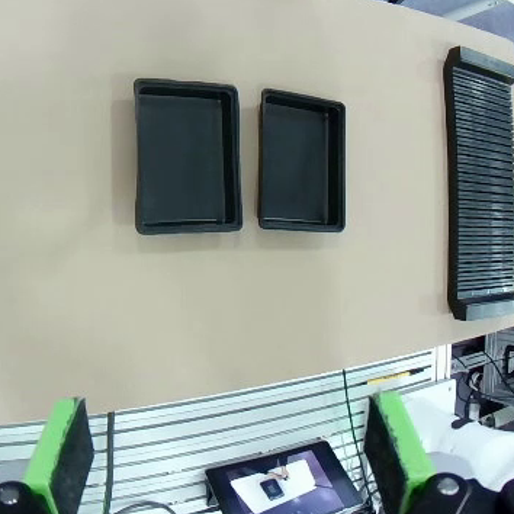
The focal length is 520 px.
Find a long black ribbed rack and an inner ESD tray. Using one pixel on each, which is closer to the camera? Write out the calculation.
Long black ribbed rack: at (478, 80), depth ≈ 85.7 cm
Inner ESD tray: at (188, 119), depth ≈ 66.3 cm
Depths: 66.3 < 85.7
Closer to the camera: inner ESD tray
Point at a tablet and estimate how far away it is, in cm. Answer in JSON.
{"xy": [283, 490], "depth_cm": 82.1}
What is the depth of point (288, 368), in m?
0.74
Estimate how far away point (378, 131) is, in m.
0.79
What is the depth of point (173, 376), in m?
0.67
